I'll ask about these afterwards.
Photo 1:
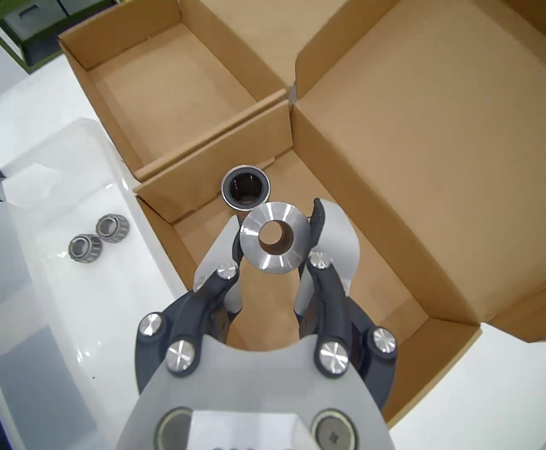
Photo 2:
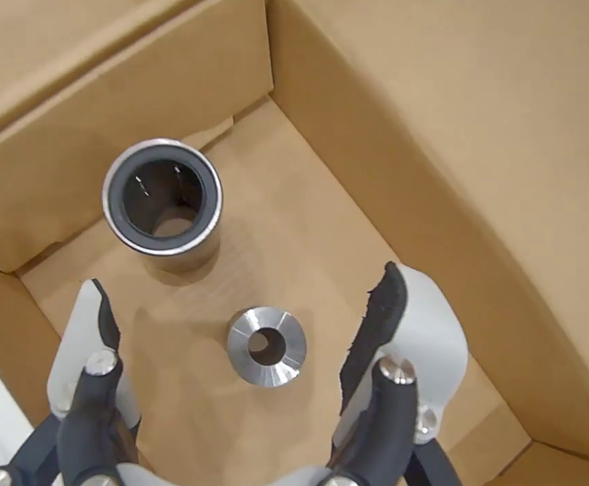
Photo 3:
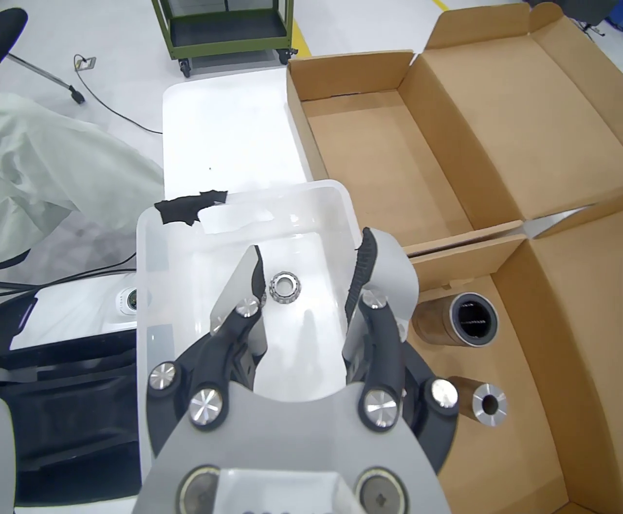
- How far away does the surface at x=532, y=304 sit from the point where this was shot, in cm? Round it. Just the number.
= 25
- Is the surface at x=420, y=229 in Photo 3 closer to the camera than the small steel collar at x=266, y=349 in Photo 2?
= no
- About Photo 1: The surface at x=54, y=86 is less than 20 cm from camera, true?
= no
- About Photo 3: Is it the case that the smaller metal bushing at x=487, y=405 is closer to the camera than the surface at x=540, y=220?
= yes
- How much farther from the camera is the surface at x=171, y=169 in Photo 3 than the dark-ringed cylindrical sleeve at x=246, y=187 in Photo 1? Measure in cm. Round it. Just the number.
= 11
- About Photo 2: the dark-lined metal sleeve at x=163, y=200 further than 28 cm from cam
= no
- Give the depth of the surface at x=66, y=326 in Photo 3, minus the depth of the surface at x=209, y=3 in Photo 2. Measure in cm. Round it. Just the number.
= 31
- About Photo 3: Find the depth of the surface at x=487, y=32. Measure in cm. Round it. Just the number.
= 33
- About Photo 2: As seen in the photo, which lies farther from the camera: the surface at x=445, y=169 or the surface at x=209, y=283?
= surface at x=209, y=283
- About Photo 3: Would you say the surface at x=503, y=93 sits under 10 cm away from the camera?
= no
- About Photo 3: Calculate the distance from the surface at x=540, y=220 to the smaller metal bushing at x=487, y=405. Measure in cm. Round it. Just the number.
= 21
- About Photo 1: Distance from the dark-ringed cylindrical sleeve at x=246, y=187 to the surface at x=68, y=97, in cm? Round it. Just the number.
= 38
